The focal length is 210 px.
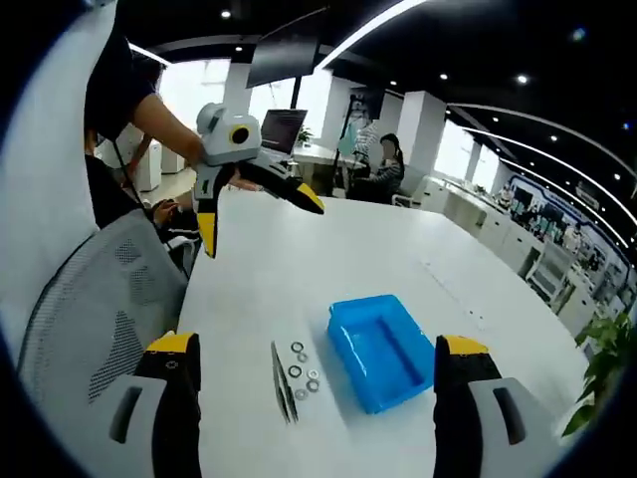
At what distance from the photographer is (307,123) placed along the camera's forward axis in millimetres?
3920

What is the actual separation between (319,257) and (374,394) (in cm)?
33.7

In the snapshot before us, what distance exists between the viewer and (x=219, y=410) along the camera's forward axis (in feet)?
0.532

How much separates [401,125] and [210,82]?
425.2 cm

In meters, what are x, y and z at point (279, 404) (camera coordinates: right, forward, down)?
(-0.047, 0.191, 0.190)

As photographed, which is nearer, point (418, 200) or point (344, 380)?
point (344, 380)

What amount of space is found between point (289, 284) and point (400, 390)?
10.55 inches

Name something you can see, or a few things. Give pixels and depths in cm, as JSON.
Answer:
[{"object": "container", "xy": [383, 349], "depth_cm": 28.8}]

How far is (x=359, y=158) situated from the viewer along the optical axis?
2351mm

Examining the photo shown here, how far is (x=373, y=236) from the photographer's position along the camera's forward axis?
643 millimetres

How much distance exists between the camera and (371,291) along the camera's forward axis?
0.413 meters

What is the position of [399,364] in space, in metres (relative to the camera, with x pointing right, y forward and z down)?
(0.121, 0.263, 0.184)

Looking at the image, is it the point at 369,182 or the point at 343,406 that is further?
the point at 369,182

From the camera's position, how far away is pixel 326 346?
0.283 m

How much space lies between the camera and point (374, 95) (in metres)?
1.532

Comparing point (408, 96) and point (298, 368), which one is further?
point (408, 96)

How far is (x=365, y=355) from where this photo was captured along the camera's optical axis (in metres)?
0.275

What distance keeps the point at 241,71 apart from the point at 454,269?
485.0 centimetres
